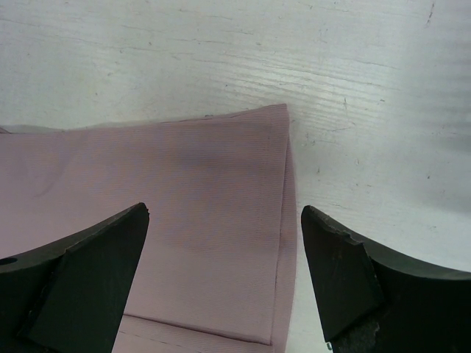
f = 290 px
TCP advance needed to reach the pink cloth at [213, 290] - 0.008m
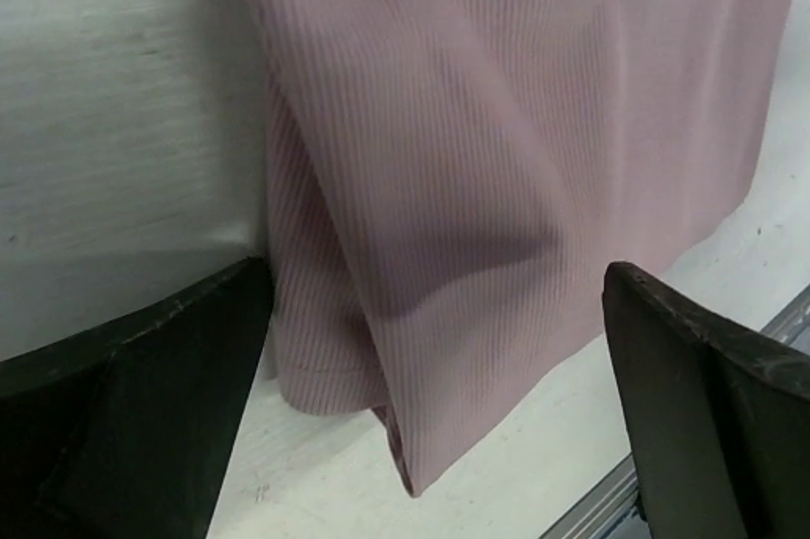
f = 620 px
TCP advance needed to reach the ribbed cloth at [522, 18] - 0.045m
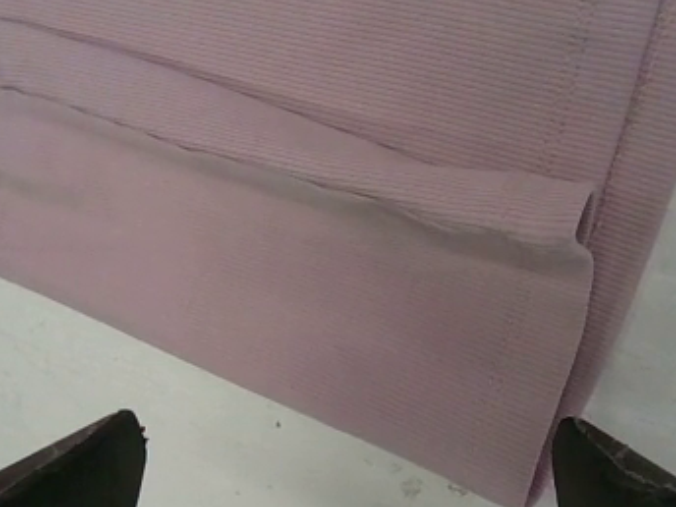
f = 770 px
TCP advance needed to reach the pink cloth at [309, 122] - 0.102m
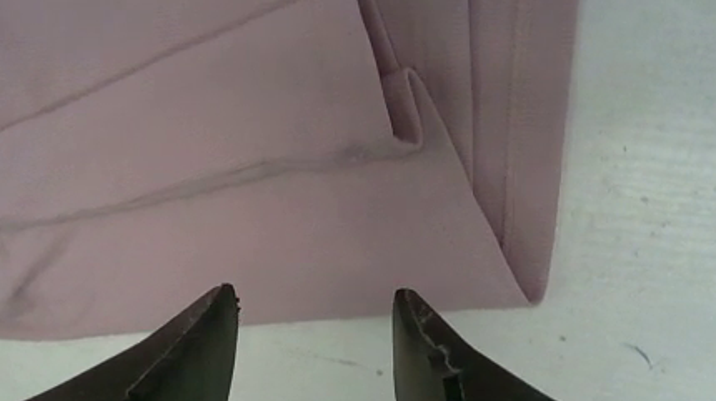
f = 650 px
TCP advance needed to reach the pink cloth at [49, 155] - 0.109m
